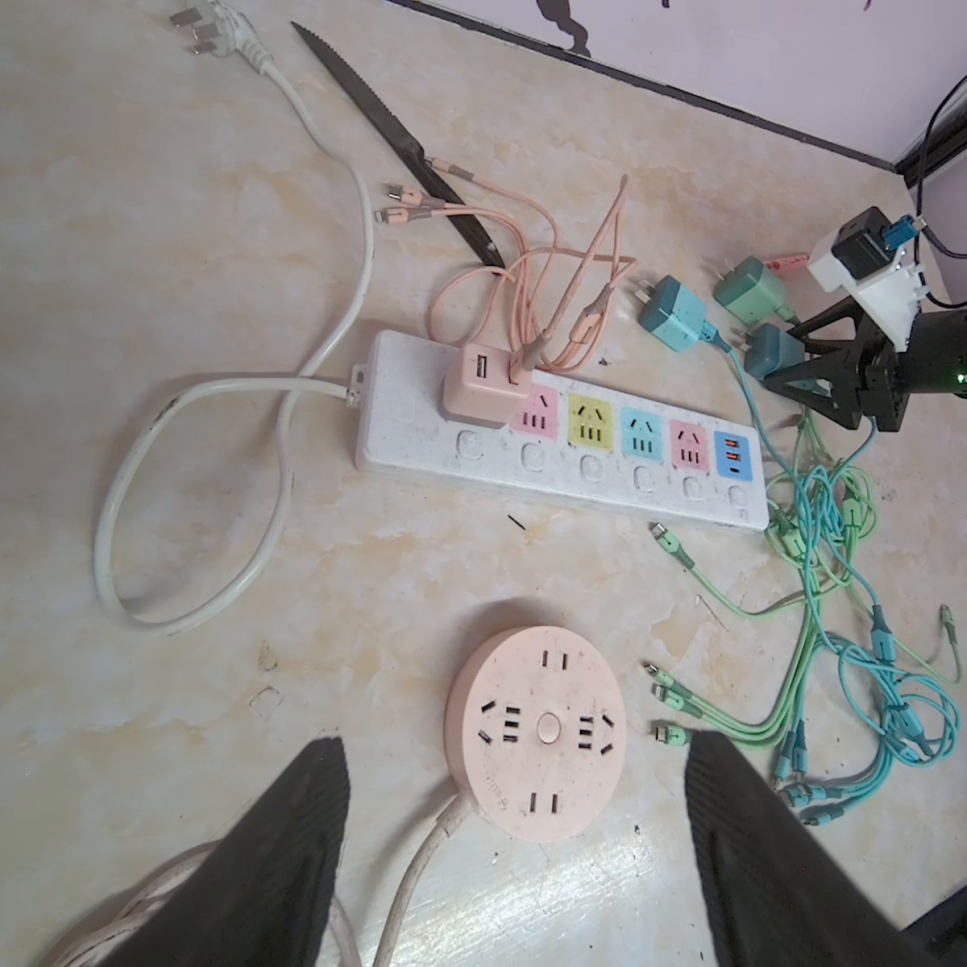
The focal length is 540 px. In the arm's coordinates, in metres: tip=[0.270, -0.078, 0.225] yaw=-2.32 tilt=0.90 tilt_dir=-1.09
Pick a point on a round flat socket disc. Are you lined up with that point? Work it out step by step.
Round flat socket disc: pixel (535, 728)
Going straight down, the gripper lands at: (349, 713)
Offset right in the picture ≈ 0.095 m
Offset up in the picture ≈ -0.007 m
Picture right, in the arm's axes = (cos(yaw), sin(yaw)) = (cos(-2.32), sin(-2.32)) = (-0.681, -0.732)
Picture up, in the arm's axes = (-sin(yaw), cos(yaw)) = (0.732, -0.681)
Move = offset right × picture right + offset up × picture up = 0.095 × (-0.681, -0.732) + (-0.007) × (0.732, -0.681) = (-0.070, -0.065) m
Goal = tip + move = (0.270, -0.078) + (-0.070, -0.065) = (0.200, -0.143) m
Distance to move = √((-0.070)² + (-0.065)²) = 0.096 m
Lined up (within 0.02 m)? 0.096 ≥ 0.02, so no
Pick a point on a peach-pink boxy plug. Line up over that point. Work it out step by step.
Peach-pink boxy plug: pixel (477, 389)
Going straight down, the gripper lands at: (349, 713)
Offset right in the picture ≈ 0.040 m
Offset up in the picture ≈ 0.148 m
Picture right, in the arm's axes = (cos(yaw), sin(yaw)) = (cos(-2.32), sin(-2.32)) = (-0.681, -0.732)
Picture up, in the arm's axes = (-sin(yaw), cos(yaw)) = (0.732, -0.681)
Move = offset right × picture right + offset up × picture up = 0.040 × (-0.681, -0.732) + 0.148 × (0.732, -0.681) = (0.081, -0.130) m
Goal = tip + move = (0.270, -0.078) + (0.081, -0.130) = (0.351, -0.208) m
Distance to move = √(0.081² + (-0.130)²) = 0.153 m
Lined up already (within 0.02 m)? 0.153 ≥ 0.02, so no
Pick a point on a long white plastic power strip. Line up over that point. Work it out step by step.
Long white plastic power strip: pixel (567, 484)
Going straight down, the gripper lands at: (349, 713)
Offset right in the picture ≈ 0.118 m
Offset up in the picture ≈ 0.123 m
Picture right, in the arm's axes = (cos(yaw), sin(yaw)) = (cos(-2.32), sin(-2.32)) = (-0.681, -0.732)
Picture up, in the arm's axes = (-sin(yaw), cos(yaw)) = (0.732, -0.681)
Move = offset right × picture right + offset up × picture up = 0.118 × (-0.681, -0.732) + 0.123 × (0.732, -0.681) = (0.010, -0.170) m
Goal = tip + move = (0.270, -0.078) + (0.010, -0.170) = (0.280, -0.248) m
Distance to move = √(0.010² + (-0.170)²) = 0.170 m
Lined up already (within 0.02 m)? 0.170 ≥ 0.02, so no
